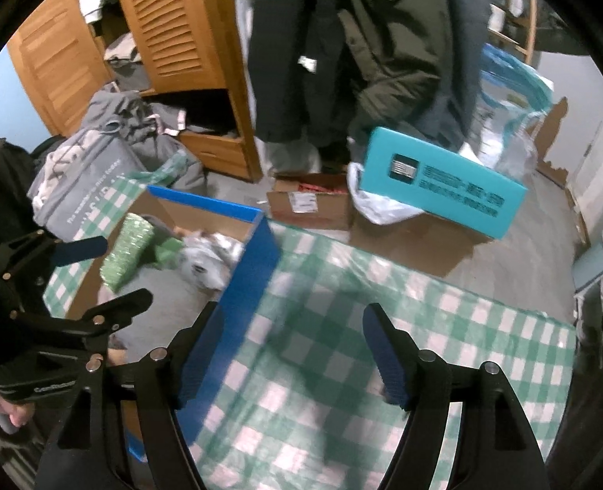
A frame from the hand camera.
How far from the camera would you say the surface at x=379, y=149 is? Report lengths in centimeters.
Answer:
40.4 centimeters.
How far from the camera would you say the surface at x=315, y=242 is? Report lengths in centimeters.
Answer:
34.2 centimeters.
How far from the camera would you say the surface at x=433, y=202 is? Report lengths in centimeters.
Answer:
41.8 centimeters.
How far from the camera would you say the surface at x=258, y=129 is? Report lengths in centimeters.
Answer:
52.1 centimeters.
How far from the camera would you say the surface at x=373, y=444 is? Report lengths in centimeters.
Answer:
21.8 centimeters.
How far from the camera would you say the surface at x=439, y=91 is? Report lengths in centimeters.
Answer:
31.6 centimeters.
